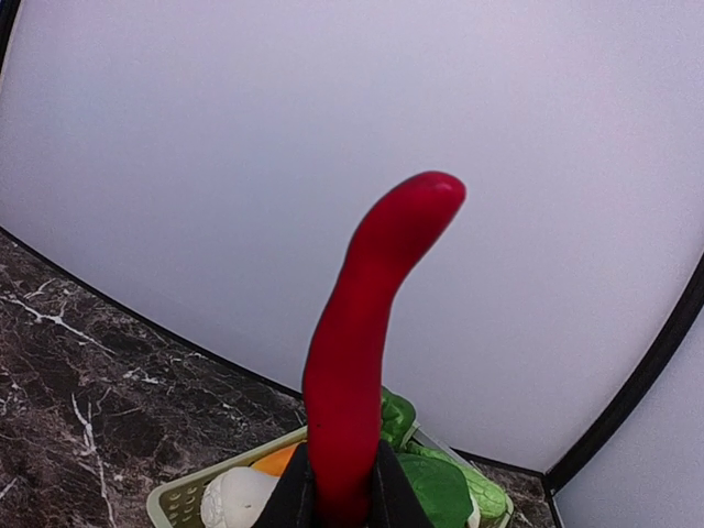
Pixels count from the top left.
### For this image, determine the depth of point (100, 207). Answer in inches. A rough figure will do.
About 19 inches

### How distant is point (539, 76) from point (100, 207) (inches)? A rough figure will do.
About 24 inches

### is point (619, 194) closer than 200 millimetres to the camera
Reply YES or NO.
NO

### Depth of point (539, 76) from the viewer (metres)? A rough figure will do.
About 0.36 metres

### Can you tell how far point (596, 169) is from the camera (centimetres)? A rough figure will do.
About 38 centimetres

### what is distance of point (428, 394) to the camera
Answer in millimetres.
About 497 millimetres

